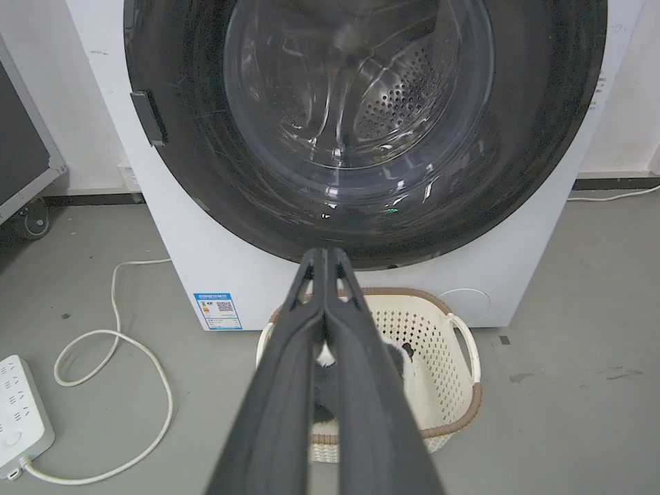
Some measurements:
Question: Would pixel column 408, row 200 be farther from the viewpoint than pixel column 616, row 401? (Y/N)
Answer: N

Question: Can you tell if pixel column 438, row 304 is more than 44 centimetres away from the camera? (Y/N)
Answer: Y

Question: Can you estimate how far pixel column 616, row 401 is from pixel column 408, row 200, in centimetres?
Answer: It's about 52.2 centimetres.

Question: What's the depth to pixel column 94, row 136, in centimetres?
Answer: Roughly 100.4 centimetres.

Question: Say which is more distant from the camera: pixel column 392, row 71 or pixel column 533, row 469.
Answer: Pixel column 533, row 469 is the farther one.

